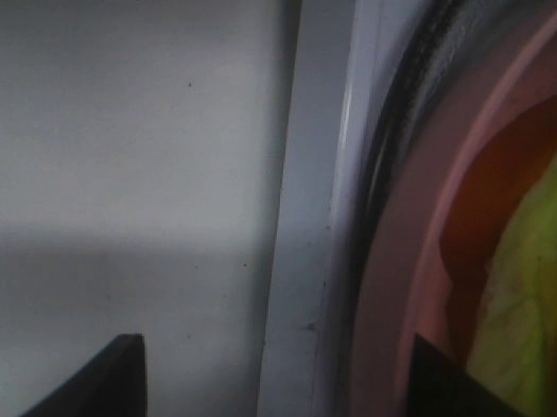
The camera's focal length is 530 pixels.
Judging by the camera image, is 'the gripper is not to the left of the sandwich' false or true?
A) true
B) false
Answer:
B
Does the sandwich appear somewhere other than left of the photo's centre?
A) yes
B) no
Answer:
A
